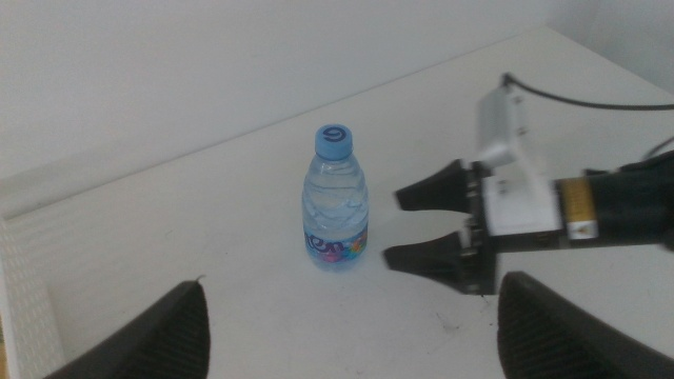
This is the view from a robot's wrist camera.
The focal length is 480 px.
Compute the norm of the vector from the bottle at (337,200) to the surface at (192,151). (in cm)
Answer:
~30 cm
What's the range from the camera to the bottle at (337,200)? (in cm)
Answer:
~42 cm
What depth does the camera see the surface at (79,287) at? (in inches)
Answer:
~20 in
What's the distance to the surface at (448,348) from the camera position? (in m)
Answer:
~0.45 m
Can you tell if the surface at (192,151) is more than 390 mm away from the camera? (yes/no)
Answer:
yes
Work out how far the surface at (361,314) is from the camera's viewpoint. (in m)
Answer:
~0.48 m
